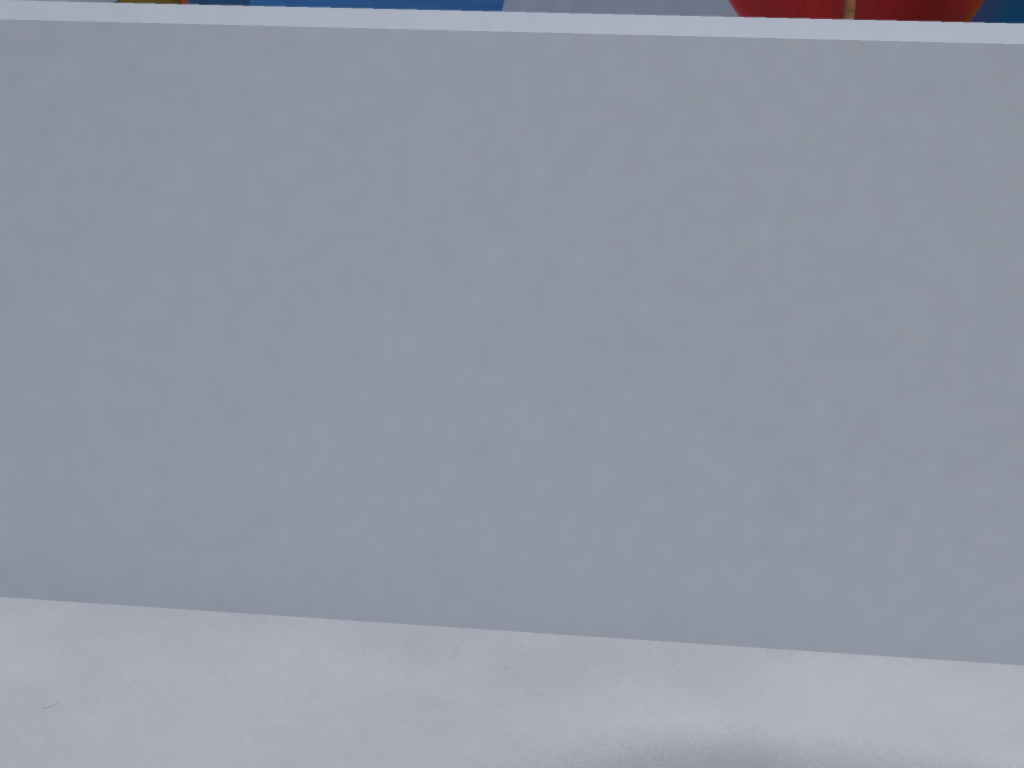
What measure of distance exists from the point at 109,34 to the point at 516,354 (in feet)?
0.313

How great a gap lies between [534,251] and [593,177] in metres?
0.018

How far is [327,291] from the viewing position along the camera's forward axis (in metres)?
0.525

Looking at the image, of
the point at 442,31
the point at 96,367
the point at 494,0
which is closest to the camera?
the point at 442,31

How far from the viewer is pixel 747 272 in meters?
0.506

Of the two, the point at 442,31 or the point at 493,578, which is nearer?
the point at 442,31

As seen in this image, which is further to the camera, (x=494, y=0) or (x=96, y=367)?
(x=494, y=0)

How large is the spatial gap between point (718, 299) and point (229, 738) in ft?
0.392

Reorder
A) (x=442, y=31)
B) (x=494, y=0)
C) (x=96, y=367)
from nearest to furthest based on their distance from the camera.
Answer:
1. (x=442, y=31)
2. (x=96, y=367)
3. (x=494, y=0)

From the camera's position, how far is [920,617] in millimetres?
525

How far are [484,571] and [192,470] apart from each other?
0.060 meters

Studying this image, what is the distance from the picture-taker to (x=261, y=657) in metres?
0.537

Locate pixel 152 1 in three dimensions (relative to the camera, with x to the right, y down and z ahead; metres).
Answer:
(-0.096, -0.102, 0.746)

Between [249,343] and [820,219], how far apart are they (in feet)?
0.368

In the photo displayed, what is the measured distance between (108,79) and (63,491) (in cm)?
8.6

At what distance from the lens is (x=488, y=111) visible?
0.505m

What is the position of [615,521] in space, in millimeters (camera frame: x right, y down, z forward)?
(20, 26, 531)

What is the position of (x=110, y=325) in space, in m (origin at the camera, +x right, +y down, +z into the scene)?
(-0.077, -0.011, 0.536)

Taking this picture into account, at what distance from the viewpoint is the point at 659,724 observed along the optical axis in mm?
508

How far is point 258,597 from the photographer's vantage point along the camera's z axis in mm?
553

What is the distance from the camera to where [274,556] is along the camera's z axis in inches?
21.59

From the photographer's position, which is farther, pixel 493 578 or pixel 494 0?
pixel 494 0

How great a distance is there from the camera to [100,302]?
0.535m
